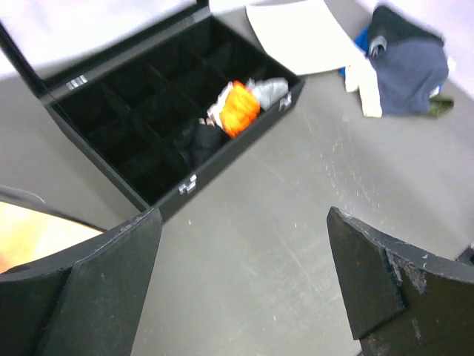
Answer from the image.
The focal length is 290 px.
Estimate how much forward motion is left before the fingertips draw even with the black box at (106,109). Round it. 32 centimetres
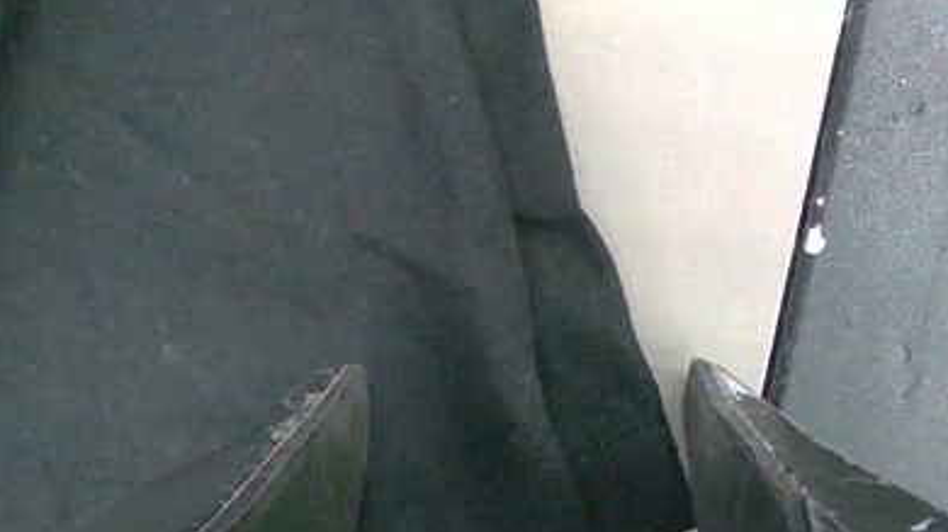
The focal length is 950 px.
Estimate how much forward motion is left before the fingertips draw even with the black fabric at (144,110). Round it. 6 centimetres
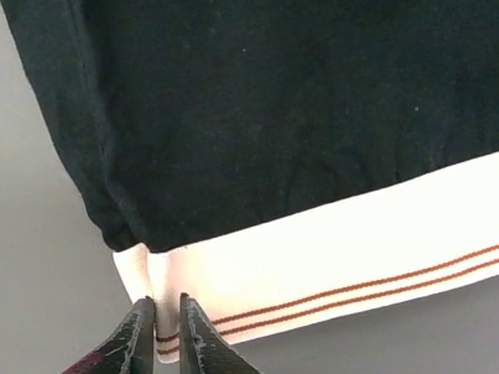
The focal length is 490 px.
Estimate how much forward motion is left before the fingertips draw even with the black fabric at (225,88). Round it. 6 centimetres
